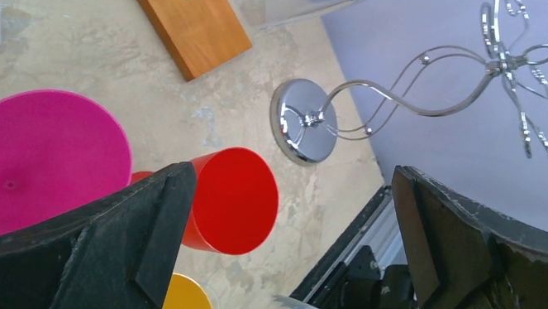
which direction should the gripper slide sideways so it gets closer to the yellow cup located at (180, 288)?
Left.

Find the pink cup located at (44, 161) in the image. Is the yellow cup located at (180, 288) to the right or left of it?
Right.

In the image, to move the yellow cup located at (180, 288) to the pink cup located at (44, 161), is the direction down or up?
Up.

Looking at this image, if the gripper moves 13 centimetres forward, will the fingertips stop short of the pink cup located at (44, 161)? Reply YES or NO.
NO.

